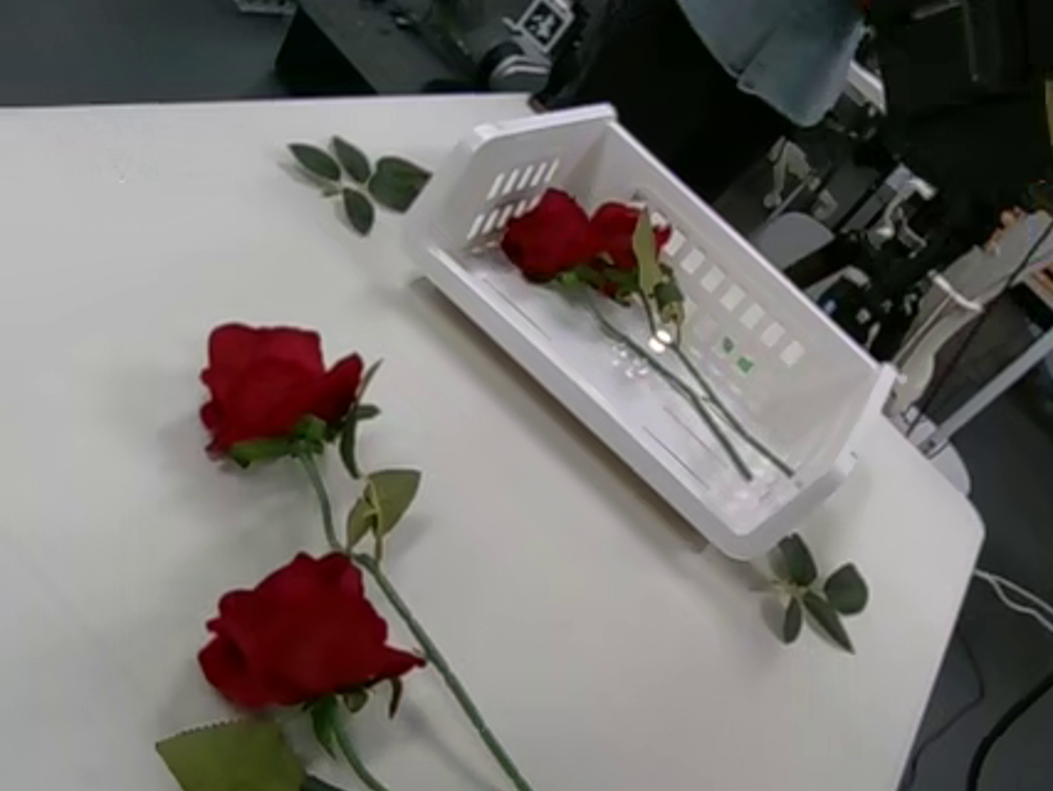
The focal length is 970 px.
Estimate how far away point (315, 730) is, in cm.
44.8
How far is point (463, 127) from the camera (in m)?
0.970
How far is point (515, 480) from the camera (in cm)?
66.5
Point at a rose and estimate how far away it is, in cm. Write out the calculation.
Position in the image: (307, 629)
Edge pixels: (215, 688), (370, 605)
Span in the image = sqrt((370 - 215)^2 + (688 - 605)^2) = 176 px
Physical span ≈ 7.5 cm
Depth = focal length * physical span / span in the image = 970 * 7.5 / 176 = 41.3 cm
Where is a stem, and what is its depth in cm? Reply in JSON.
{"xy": [344, 737], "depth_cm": 45.0}
